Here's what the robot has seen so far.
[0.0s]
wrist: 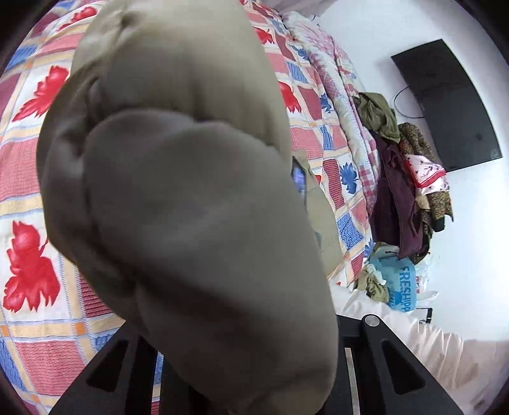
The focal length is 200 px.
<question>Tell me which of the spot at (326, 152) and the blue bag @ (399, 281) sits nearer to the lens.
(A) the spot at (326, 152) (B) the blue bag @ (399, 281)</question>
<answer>A</answer>
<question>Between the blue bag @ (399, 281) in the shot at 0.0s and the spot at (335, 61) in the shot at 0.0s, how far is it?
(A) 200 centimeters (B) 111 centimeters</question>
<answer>B</answer>
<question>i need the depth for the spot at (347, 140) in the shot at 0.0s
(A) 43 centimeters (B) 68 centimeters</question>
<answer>B</answer>
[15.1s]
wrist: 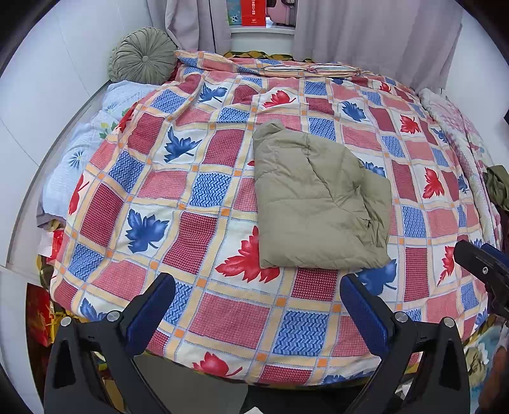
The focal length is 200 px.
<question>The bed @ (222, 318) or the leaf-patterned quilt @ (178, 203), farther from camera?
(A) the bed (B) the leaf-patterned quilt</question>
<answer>B</answer>
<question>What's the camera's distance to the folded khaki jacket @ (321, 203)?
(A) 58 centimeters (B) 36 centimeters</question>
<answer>B</answer>
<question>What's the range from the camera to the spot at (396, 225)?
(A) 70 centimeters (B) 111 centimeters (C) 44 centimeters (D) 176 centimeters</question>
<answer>C</answer>
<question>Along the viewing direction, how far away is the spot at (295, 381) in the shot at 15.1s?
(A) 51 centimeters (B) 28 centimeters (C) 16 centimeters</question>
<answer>B</answer>
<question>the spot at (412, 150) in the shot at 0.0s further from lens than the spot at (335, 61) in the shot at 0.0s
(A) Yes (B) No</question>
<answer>B</answer>
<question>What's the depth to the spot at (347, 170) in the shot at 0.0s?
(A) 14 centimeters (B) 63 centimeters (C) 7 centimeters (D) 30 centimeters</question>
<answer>B</answer>
